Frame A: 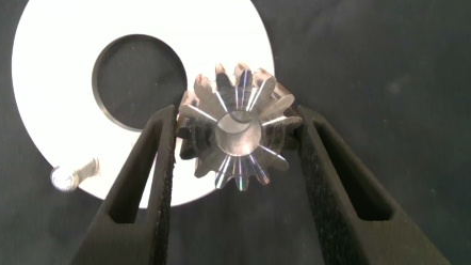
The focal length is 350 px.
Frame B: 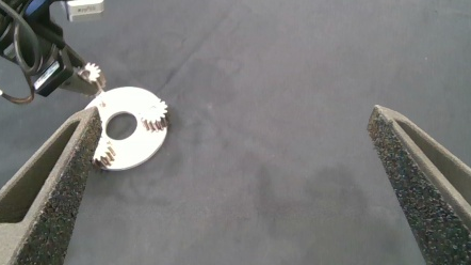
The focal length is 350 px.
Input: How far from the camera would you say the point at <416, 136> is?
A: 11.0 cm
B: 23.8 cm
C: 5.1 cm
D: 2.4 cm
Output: A
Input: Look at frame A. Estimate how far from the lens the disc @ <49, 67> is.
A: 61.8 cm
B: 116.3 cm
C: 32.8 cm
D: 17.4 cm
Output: D
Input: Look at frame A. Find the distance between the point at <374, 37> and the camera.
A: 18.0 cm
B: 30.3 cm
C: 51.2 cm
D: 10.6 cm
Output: A
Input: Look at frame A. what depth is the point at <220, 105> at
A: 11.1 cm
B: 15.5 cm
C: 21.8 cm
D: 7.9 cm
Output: A
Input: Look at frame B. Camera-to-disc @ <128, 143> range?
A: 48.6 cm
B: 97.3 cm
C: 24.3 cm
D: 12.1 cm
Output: A
